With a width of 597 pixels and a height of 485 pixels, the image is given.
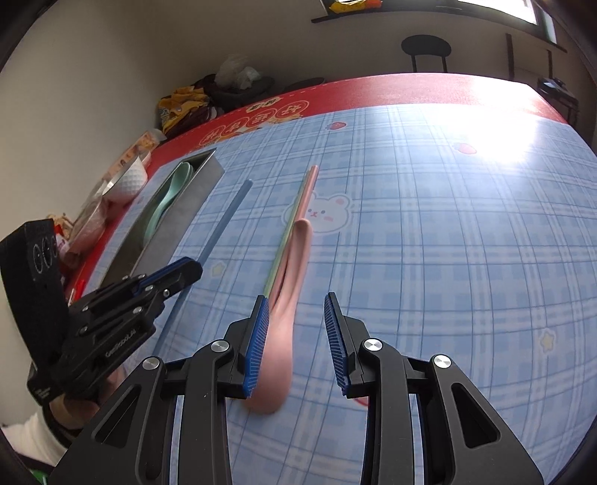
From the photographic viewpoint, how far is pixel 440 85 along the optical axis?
0.286m

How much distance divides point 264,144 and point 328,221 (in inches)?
8.43

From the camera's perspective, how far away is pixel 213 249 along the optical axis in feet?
0.767

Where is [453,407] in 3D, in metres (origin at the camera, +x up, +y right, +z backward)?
(-0.046, 0.046, -0.042)

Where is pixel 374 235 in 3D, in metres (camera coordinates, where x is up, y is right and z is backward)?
(0.010, 0.062, -0.172)

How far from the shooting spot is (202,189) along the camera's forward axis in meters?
0.293

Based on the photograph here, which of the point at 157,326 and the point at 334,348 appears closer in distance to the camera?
the point at 334,348

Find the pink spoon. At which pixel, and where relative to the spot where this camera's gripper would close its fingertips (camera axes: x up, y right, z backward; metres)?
(287, 299), offset (0.000, -0.006, -0.033)

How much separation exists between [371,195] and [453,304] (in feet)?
0.389

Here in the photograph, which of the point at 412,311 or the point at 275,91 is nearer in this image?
the point at 412,311

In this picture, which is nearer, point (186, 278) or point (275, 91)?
point (186, 278)

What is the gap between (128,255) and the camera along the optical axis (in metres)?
0.270

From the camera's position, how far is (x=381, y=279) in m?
0.150

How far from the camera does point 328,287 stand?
0.162 m

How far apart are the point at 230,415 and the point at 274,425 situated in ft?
0.115

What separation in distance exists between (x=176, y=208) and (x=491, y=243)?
0.323 meters

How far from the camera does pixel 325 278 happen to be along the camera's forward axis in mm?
167

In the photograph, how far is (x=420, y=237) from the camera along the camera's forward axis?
0.155m
